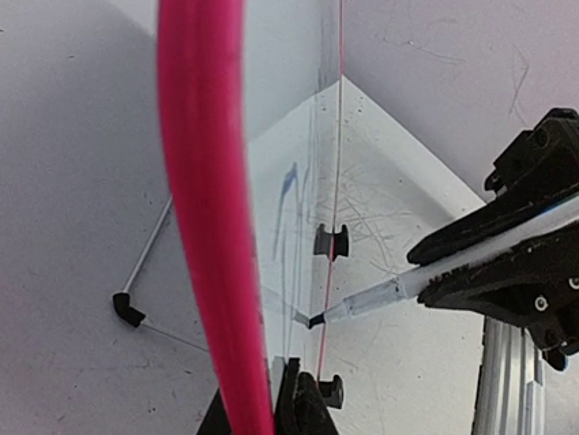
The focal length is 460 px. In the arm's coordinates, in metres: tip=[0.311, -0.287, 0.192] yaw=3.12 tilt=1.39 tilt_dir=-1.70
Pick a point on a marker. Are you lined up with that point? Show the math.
Marker: at (510, 240)
Spot straight below the gripper: below the image
Error right in the image ≈ 0.078 m
Error up in the image ≈ 0.053 m
Image right, in the arm's axes = (cos(yaw), sin(yaw)) = (cos(3.12), sin(3.12)) = (-1.000, 0.022)
Image up, in the arm's axes = (-sin(yaw), cos(yaw)) = (-0.022, -1.000)
Move = error right · image right + error up · image up = 0.078 · (-1.000, 0.022) + 0.053 · (-0.022, -1.000) = (-0.079, -0.051) m
New position = tip + move = (0.311, -0.287) + (-0.079, -0.051) = (0.232, -0.338) m
Length of the move = √((-0.079)² + (-0.051)²) = 0.094 m
Lined up (within 0.02 m)? 0.094 ≥ 0.02, so no
